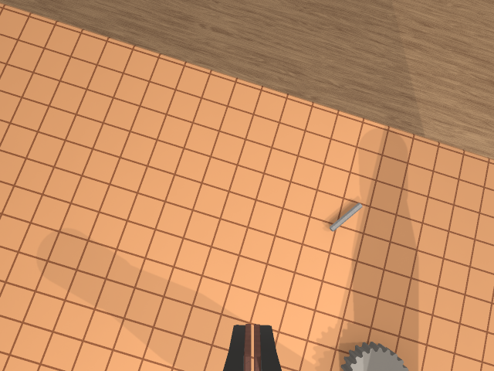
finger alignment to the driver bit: right 7.5 cm, then up 1.5 cm
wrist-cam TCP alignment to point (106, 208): left 11.5 cm, then up 2.3 cm
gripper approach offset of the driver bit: 13.5 cm
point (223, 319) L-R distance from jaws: left 2.2 cm
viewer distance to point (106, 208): 24.7 cm
